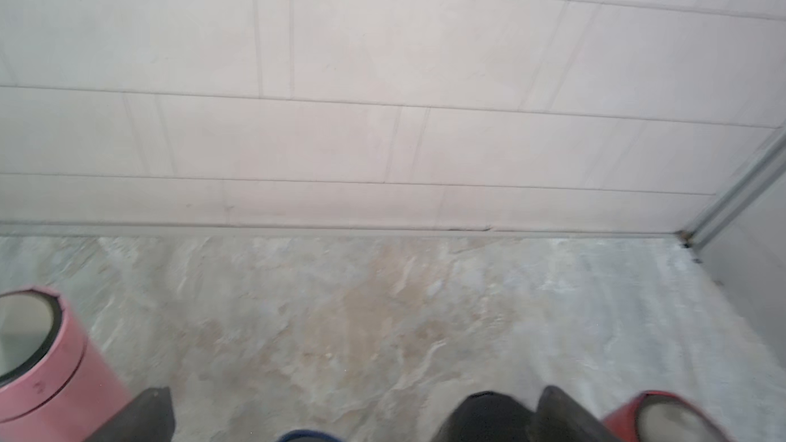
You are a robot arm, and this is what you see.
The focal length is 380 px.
the black thermos seen at <483, 438> in-plane fingertip correction	Right: 2.6in, then down: 4.2in
the black thermos seen at <483, 438> distance along gripper axis	2.1in
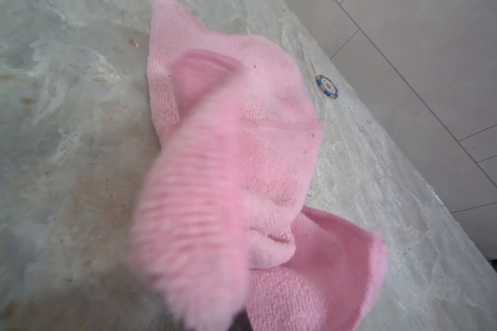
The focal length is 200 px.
the blue-and-white chip in-plane fingertip correction	Right: 6.2in, then up: 1.8in
the blue-and-white chip distance along gripper axis	9.7in
